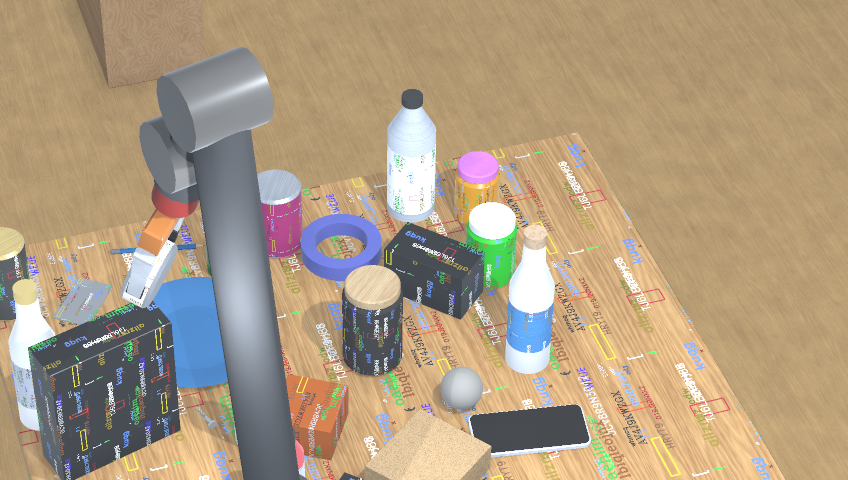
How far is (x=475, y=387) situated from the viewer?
2.956 metres

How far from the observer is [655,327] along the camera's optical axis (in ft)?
10.200

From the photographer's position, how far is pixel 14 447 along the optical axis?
155.20 inches

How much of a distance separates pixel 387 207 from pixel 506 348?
0.348 meters

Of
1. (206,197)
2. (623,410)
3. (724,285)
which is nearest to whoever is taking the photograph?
(206,197)

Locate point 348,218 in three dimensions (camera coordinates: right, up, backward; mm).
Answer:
(-108, 31, -3229)

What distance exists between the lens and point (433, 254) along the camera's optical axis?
3.097 meters

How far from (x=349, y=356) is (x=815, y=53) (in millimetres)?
2099

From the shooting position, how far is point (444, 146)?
14.978 ft

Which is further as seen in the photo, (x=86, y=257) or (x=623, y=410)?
(x=86, y=257)

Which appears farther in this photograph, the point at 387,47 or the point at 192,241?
the point at 387,47

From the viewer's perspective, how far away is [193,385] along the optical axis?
299.1 centimetres

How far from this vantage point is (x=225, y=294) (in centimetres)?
236.7

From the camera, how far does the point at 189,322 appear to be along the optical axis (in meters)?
3.096

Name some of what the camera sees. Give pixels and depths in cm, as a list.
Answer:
- card (82, 301): 312.8 cm

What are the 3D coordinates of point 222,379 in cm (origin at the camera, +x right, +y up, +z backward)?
(-26.9, -18.6, -300.1)

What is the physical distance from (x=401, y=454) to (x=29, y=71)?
83.27 inches

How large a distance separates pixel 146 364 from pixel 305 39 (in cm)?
207.1
